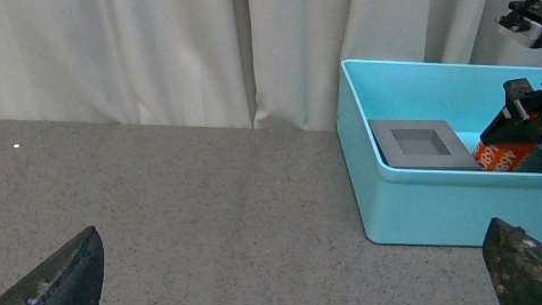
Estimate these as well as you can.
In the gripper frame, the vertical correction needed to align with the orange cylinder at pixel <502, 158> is 169 mm down.
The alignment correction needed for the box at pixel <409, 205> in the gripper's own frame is 144 mm right and 187 mm down.
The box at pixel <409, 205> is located 355 mm from the end effector's fingertips.
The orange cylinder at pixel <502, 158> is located 443 mm from the end effector's fingertips.
